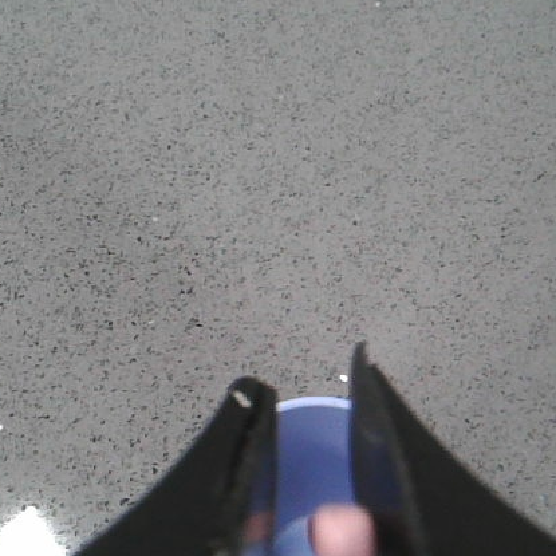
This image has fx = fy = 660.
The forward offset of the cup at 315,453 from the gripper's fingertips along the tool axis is 9.7cm.
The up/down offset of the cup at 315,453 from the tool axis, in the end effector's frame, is 8.3cm down.
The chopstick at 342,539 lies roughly 1.9cm from the fingertips.
